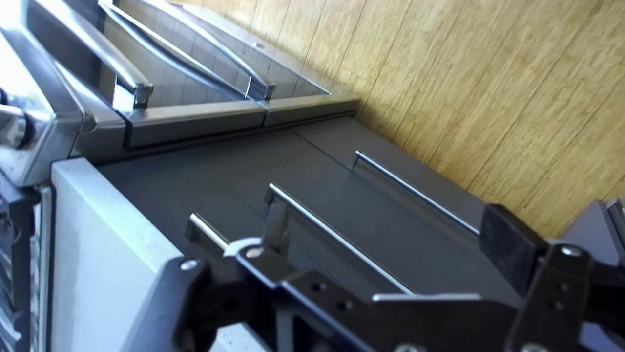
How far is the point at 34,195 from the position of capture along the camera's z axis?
0.452 meters

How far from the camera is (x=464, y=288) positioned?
1.951 ft

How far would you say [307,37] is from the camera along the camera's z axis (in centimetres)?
123.0

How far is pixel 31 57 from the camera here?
465mm

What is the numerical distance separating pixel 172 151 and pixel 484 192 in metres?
0.861

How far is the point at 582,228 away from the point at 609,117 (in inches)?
10.66

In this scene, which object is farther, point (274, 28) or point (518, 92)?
point (274, 28)

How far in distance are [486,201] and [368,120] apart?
43.3cm

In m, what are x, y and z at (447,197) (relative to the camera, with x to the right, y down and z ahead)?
(0.331, 0.051, 0.895)

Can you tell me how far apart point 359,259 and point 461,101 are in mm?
681

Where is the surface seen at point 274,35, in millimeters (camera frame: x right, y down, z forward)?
(-146, -513, 1301)

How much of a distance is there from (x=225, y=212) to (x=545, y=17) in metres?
0.888

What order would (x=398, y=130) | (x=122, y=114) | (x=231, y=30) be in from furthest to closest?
(x=231, y=30) > (x=398, y=130) > (x=122, y=114)

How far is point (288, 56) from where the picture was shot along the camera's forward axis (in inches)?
49.89

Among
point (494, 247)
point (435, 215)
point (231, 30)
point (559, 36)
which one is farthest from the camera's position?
point (231, 30)

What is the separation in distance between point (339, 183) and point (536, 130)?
58.2cm

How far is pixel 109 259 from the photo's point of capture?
0.424m

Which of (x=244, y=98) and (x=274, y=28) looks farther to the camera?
(x=274, y=28)

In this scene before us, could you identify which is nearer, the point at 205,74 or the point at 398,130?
the point at 205,74

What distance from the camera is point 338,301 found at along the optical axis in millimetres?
86

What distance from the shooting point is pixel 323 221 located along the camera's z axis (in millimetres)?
557

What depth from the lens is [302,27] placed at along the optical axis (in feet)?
4.040

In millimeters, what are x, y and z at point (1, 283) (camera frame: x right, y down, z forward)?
(-466, 158, 533)
